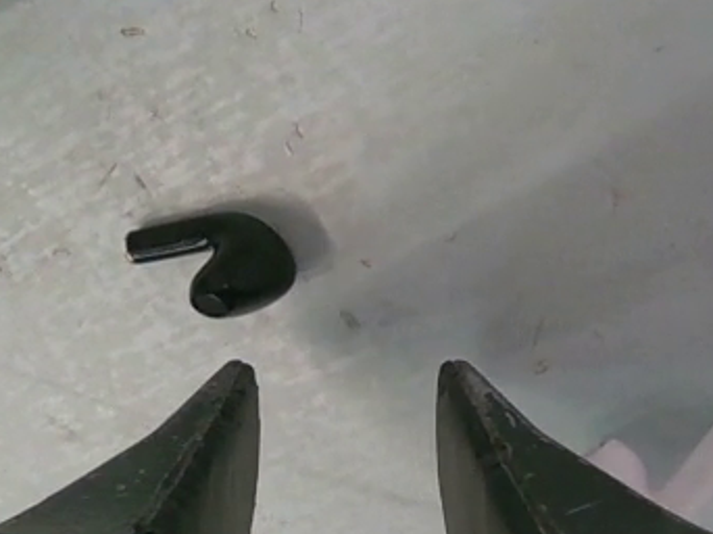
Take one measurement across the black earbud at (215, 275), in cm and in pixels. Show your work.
True size: about 1.8 cm
Edges: (202, 215), (224, 315)
Size in pixels = sqrt((224 - 202)^2 + (315 - 215)^2) = 102 px
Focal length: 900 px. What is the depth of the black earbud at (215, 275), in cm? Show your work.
Depth = focal length * true size / size in pixels = 900 * 1.8 / 102 = 15.9 cm
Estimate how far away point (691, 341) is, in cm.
14.2
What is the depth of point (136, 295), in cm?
16.6
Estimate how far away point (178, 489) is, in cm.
9.0
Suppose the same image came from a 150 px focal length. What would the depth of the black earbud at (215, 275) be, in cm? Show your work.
Depth = focal length * true size / size in pixels = 150 * 1.8 / 102 = 2.6 cm
